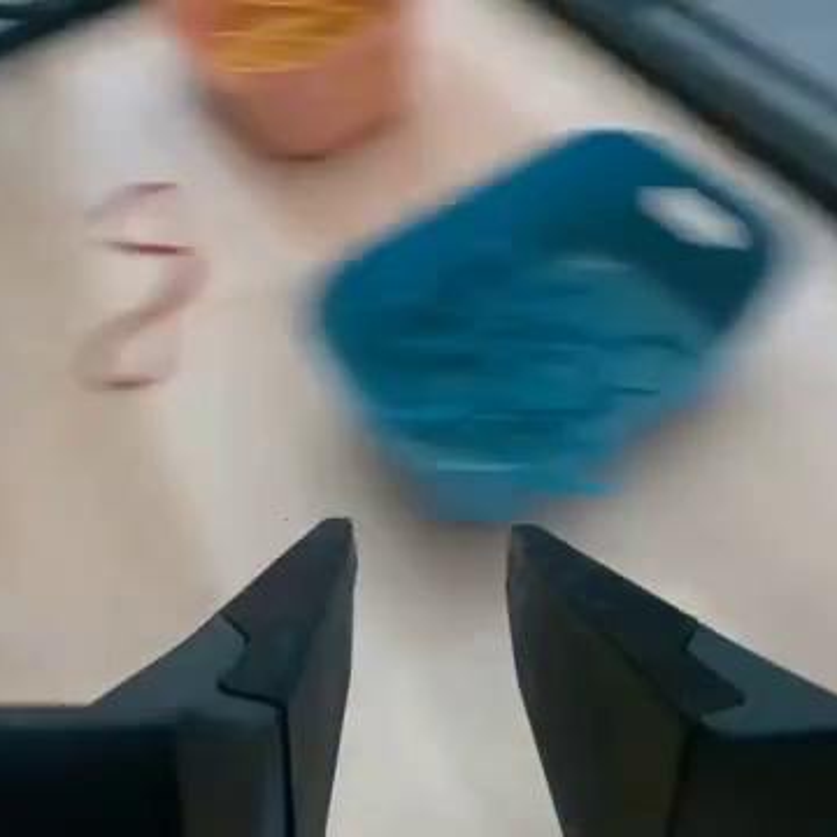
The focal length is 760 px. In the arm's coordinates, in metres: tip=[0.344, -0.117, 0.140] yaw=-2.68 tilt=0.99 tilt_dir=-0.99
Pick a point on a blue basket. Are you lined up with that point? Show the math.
Blue basket: pixel (577, 205)
Spot straight below the gripper: (489, 765)
Error right in the image ≈ 0.054 m
Error up in the image ≈ 0.201 m
Image right, in the arm's axes = (cos(yaw), sin(yaw)) = (cos(-2.68), sin(-2.68)) = (-0.895, -0.445)
Image up, in the arm's axes = (-sin(yaw), cos(yaw)) = (0.445, -0.895)
Move = error right * image right + error up * image up = 0.054 * (-0.895, -0.445) + 0.201 * (0.445, -0.895) = (0.041, -0.204) m
Goal = tip + move = (0.344, -0.117) + (0.041, -0.204) = (0.385, -0.321) m
Distance to move = sqrt(0.041^2 + (-0.204)^2) = 0.208 m
Lined up (within 0.02 m)? 0.208 >= 0.02, so no
